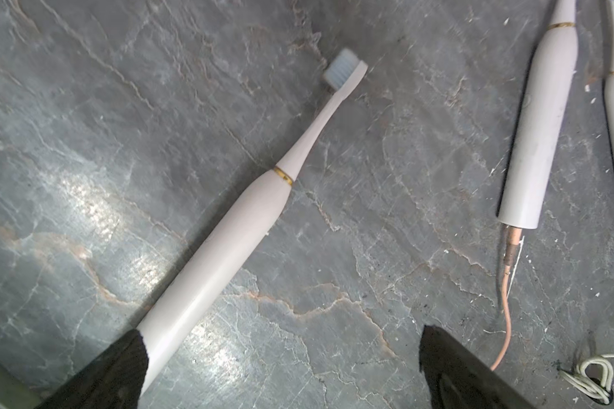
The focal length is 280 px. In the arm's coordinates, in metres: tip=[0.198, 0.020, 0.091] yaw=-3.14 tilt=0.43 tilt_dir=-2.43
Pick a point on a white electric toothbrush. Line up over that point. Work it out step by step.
White electric toothbrush: pixel (200, 282)
Going straight down, the gripper lands at: (248, 266)
Gap right in the picture ~ -0.025 m
Gap up in the picture ~ -0.004 m
Picture right, in the arm's axes = (cos(yaw), sin(yaw)) = (cos(-3.14), sin(-3.14)) = (-1.000, -0.002)
Picture up, in the arm's axes = (-sin(yaw), cos(yaw)) = (0.002, -1.000)
Move = gap right * picture right + gap up * picture up = -0.025 * (-1.000, -0.002) + (-0.004) * (0.002, -1.000) = (0.025, 0.004) m
New position = tip + move = (0.198, 0.020) + (0.025, 0.004) = (0.223, 0.024) m
Distance to move = sqrt(0.025**2 + 0.004**2) = 0.025 m
Lined up already (within 0.02 m)? 0.025 >= 0.02, so no
